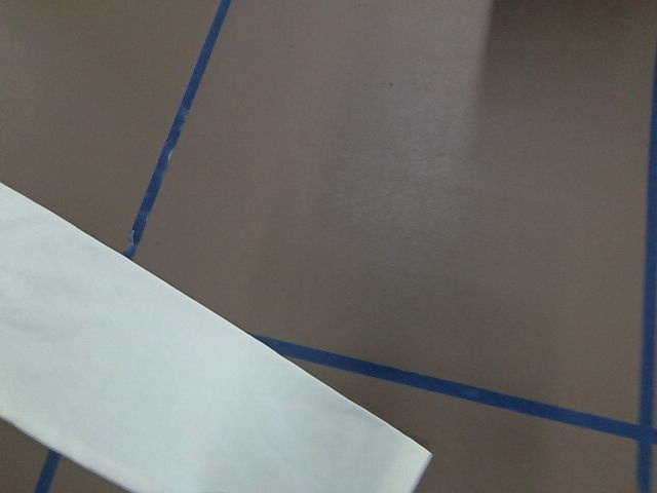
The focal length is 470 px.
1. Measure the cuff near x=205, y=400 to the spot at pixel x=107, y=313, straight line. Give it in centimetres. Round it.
10
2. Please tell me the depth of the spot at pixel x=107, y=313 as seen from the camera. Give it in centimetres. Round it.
37
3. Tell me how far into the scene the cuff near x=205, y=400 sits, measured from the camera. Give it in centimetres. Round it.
35
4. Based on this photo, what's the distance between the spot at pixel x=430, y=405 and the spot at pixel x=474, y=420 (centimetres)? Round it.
3
